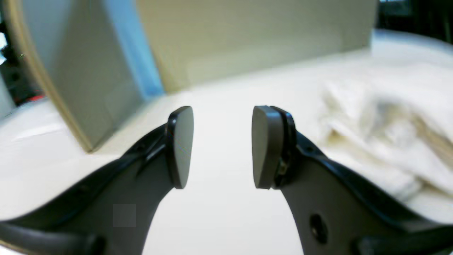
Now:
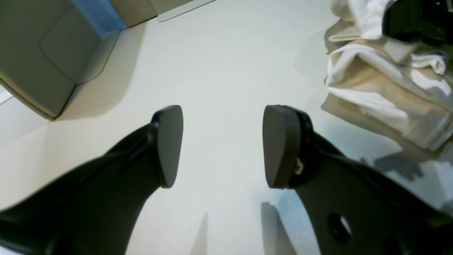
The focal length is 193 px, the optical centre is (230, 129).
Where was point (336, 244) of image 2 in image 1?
on the gripper
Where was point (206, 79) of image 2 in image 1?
[221, 132]
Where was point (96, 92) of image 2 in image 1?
[130, 136]
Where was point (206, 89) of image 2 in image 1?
[220, 139]
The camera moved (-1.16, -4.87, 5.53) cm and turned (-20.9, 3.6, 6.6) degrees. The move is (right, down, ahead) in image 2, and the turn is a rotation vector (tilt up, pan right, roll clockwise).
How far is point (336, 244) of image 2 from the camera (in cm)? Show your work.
In image 1: it moves with the camera, so can't triangulate
Depth by eye ≈ 6.5 cm
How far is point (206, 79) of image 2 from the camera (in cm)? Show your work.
In image 1: (221, 132)
Lens distortion: small
With the camera's turn undone = (221, 132) rotated by (20.9, -3.6, -6.6) degrees = (204, 61)
Parallax in y = 61 - 79 = -18 px
Pixels from centre = 61 - 129 = -68 px
Depth = (focal length × move down - pixels from centre × move ahead) / parallax = (193 × (-4.87) - (-68) × 5.53) / (-18) = (-939.91 - (-376.04)) / (-18) = -563.87 / (-18) = 31.3 cm
